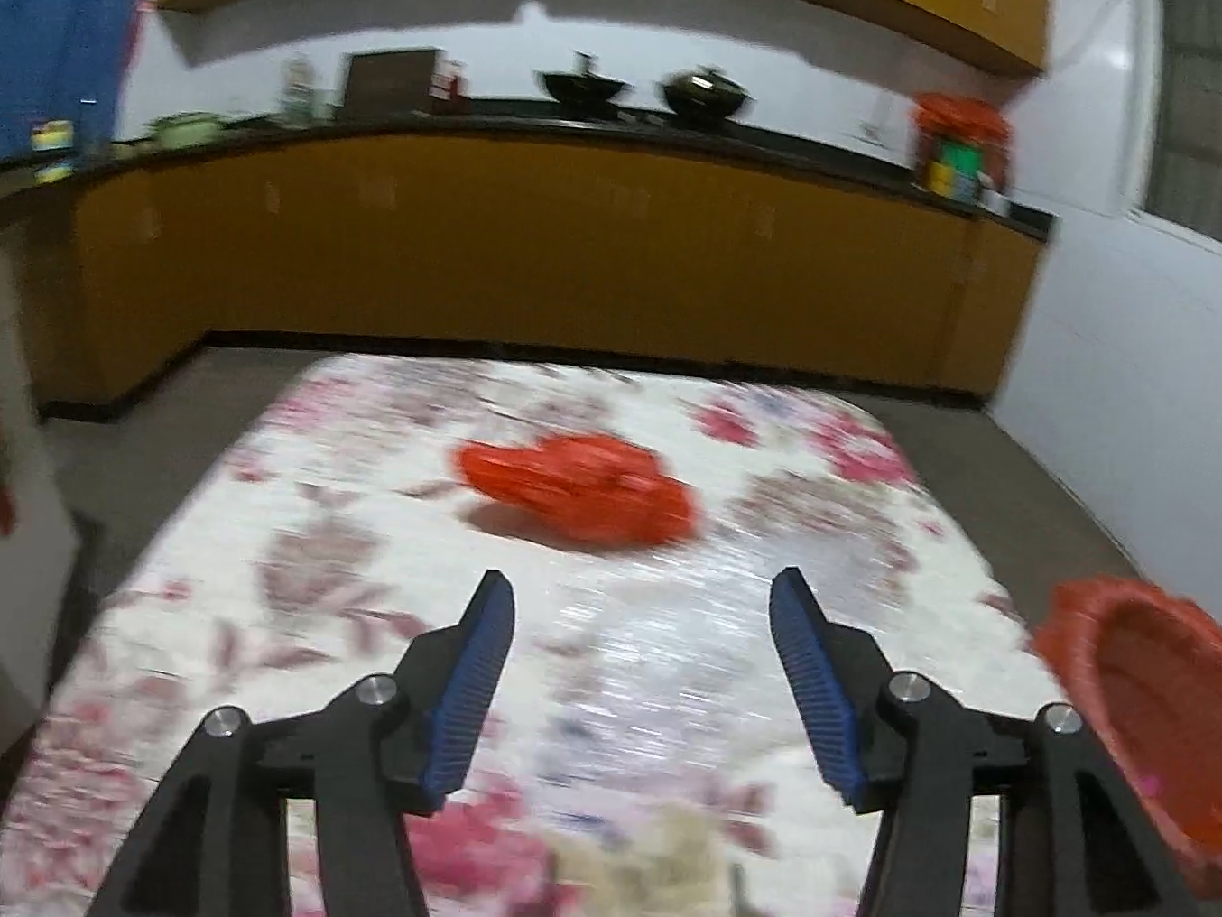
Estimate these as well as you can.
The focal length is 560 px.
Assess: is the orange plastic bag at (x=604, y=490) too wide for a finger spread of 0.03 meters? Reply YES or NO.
YES

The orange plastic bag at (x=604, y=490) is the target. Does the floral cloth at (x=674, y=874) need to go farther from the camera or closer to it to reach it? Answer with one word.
farther

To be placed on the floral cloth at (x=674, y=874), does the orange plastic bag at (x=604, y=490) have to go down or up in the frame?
down

